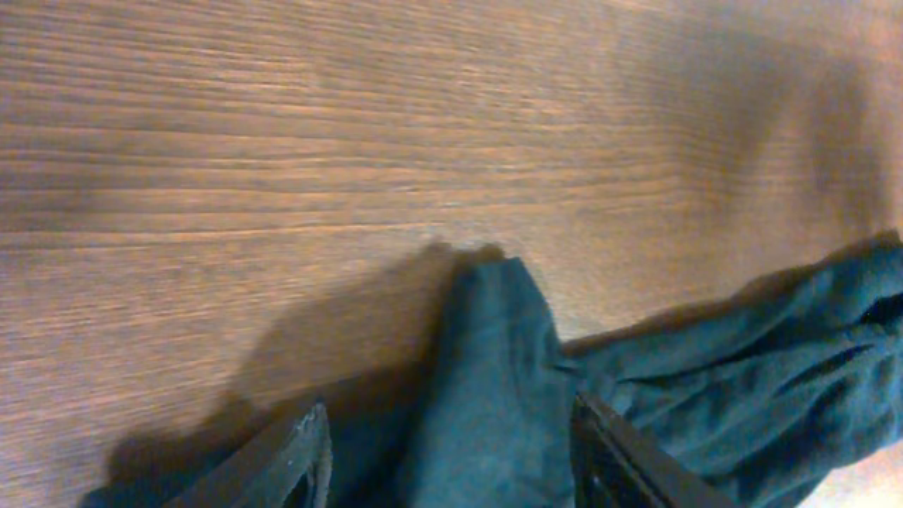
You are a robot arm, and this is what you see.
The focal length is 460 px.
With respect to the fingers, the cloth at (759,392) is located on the right.
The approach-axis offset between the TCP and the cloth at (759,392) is 13.8 centimeters.
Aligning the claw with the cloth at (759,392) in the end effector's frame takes 18.5 centimeters to the right and 12.2 centimeters down.
